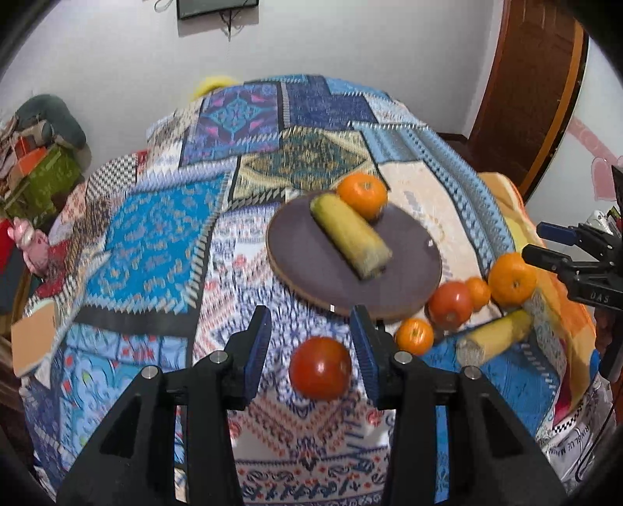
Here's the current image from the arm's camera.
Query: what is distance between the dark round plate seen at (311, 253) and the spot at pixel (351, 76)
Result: Straight line: 144.8 cm.
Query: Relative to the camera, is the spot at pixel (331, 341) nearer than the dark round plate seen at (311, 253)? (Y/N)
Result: Y
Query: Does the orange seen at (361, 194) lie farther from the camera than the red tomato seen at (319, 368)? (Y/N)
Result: Y
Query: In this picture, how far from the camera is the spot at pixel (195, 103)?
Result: It's about 48.5 cm away.
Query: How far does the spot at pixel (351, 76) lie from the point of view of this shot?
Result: The camera is 118.0 cm from the spot at pixel (351, 76).
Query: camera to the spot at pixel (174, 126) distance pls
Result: The camera is 46.1 cm from the spot at pixel (174, 126).
